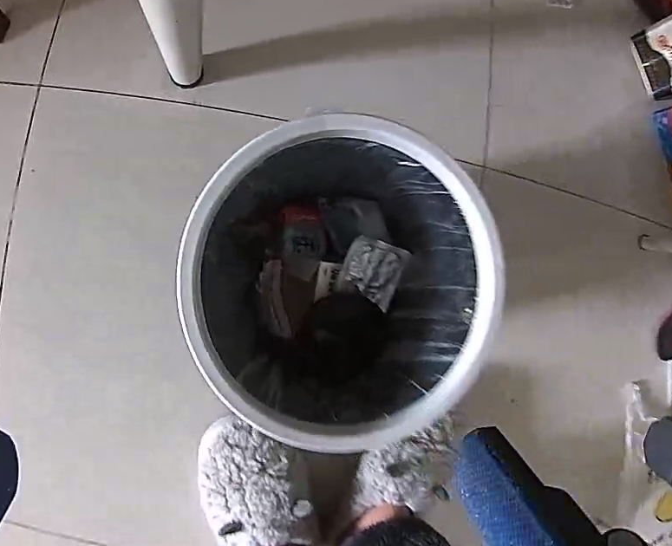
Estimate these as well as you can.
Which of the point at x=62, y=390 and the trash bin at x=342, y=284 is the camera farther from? The point at x=62, y=390.
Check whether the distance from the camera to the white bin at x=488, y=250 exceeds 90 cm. No.
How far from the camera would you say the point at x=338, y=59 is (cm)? Around 64.2 cm.
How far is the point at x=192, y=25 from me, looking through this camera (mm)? Around 431 mm.
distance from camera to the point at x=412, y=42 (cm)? Around 66.3 cm.
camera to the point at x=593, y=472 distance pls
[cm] Around 74.1 cm.
